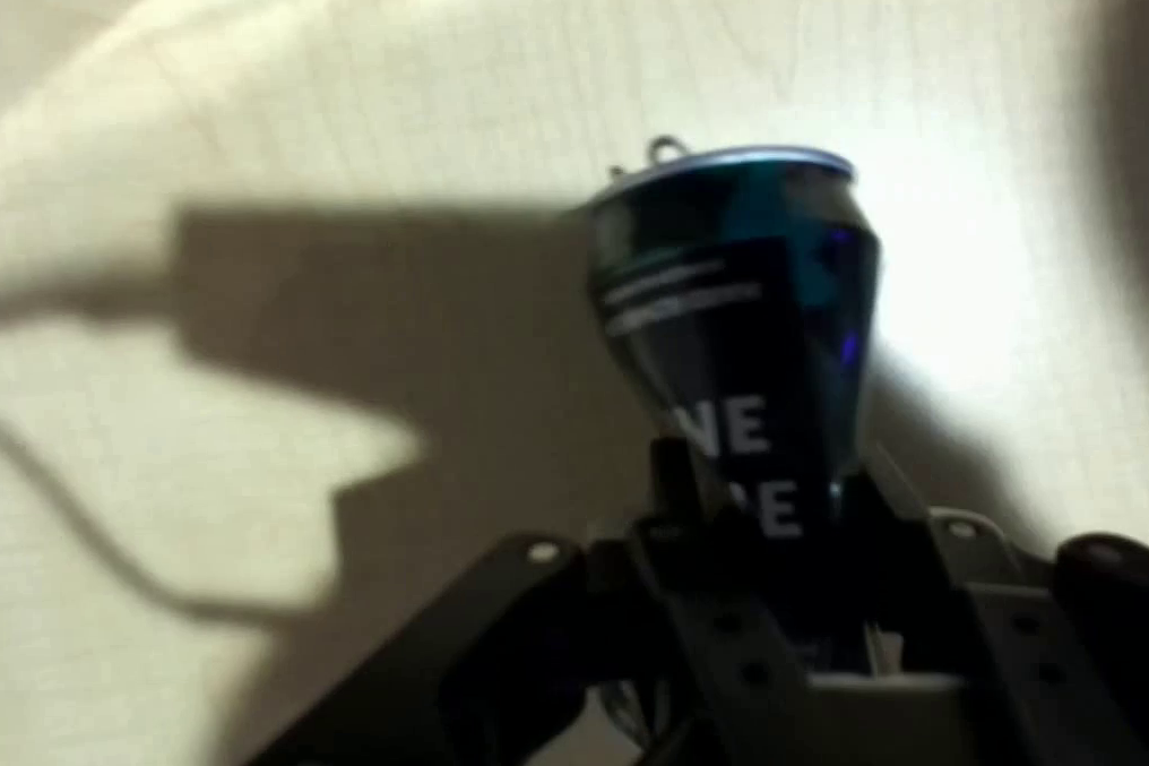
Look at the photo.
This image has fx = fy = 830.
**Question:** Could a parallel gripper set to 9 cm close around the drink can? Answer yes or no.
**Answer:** Yes.

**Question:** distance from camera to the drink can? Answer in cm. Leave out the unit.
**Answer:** 12.9

